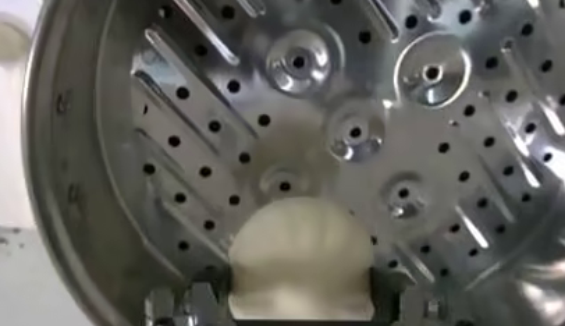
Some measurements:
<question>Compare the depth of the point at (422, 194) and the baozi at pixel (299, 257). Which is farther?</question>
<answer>The point at (422, 194)</answer>
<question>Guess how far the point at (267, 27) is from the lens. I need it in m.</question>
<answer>0.232 m</answer>
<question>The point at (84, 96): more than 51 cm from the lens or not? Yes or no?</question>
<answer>No</answer>
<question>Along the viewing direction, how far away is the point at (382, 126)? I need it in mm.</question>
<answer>258 mm</answer>
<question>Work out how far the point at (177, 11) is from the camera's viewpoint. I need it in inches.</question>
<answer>8.9 in</answer>
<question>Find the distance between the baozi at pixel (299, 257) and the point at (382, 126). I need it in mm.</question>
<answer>89 mm</answer>
